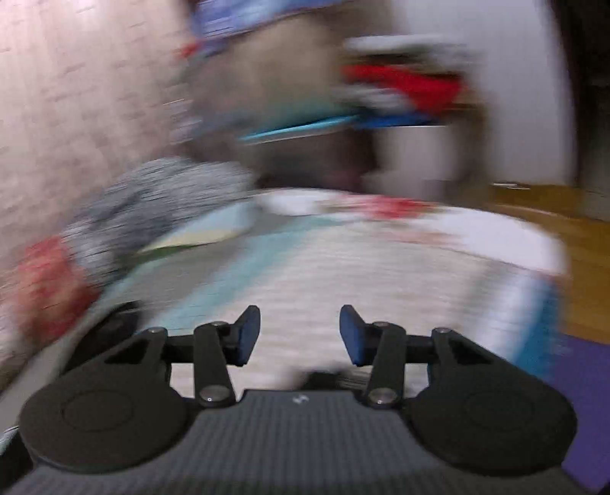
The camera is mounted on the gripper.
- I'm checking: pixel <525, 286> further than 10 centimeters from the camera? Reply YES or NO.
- YES.
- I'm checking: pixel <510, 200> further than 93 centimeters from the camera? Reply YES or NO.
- YES.
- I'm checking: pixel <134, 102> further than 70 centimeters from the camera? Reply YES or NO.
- YES.
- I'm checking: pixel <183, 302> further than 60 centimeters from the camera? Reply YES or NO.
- NO.
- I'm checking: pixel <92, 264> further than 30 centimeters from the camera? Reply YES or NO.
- YES.
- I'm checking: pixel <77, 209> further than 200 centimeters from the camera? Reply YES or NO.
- NO.
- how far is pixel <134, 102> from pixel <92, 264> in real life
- Approx. 89.3 centimeters.
